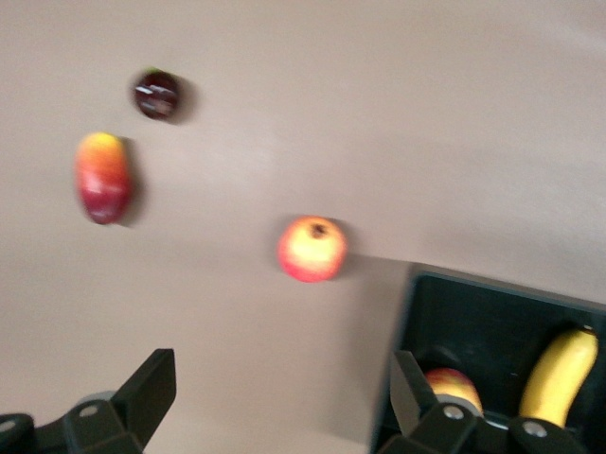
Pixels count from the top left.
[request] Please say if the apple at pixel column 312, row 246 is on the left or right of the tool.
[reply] That's right.
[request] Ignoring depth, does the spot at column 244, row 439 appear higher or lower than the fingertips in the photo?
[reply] In the photo, the spot at column 244, row 439 appears lower than the fingertips.
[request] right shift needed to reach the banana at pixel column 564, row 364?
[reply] Yep
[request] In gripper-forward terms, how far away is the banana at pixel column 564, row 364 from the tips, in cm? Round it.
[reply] 22cm.
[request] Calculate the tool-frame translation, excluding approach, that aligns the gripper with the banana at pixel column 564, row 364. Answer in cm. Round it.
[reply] You'd move 29cm right and 10cm down.
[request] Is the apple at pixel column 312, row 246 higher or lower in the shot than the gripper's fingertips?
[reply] The apple at pixel column 312, row 246 is higher in the shot.
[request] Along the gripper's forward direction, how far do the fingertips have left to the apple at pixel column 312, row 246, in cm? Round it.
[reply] 24cm in the pointing direction.
